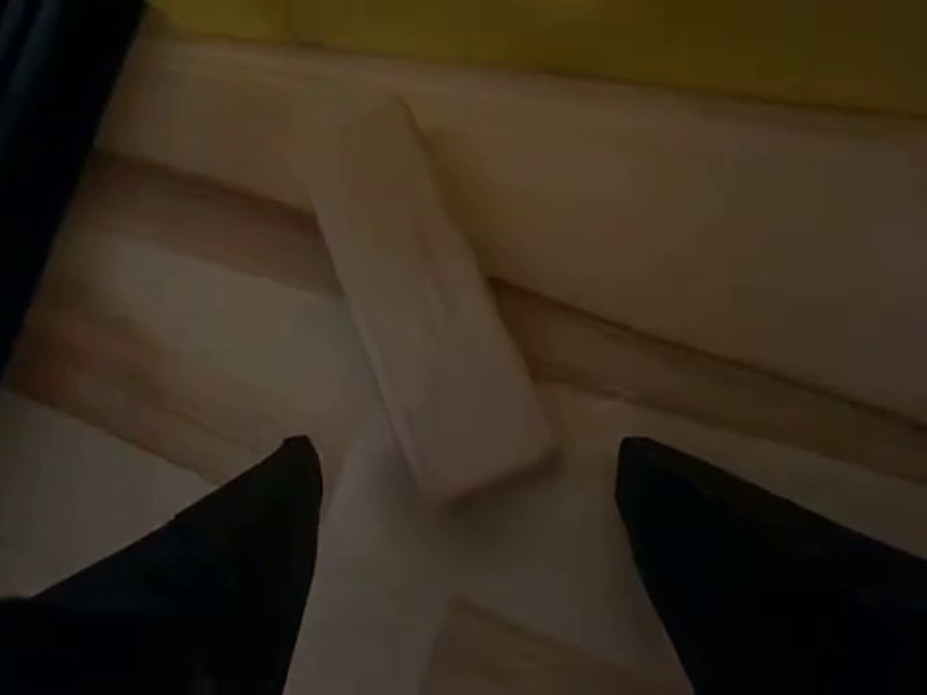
The lateral offset of the loose wooden block at (433, 329) from the gripper fingertips is 0.008 meters to the left.
